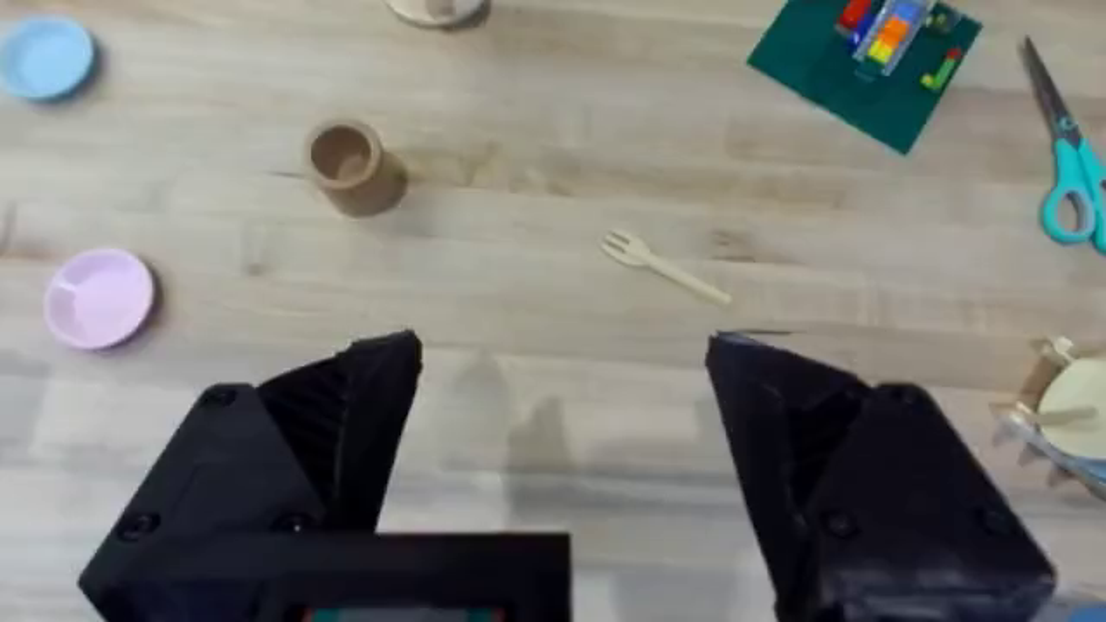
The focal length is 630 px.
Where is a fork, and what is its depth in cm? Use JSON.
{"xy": [624, 247], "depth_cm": 51.1}
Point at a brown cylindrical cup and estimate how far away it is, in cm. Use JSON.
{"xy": [355, 171], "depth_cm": 49.8}
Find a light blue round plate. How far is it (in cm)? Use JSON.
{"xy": [47, 50], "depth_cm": 53.5}
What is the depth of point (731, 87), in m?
0.554
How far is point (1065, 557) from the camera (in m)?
0.469
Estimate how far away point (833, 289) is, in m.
0.512
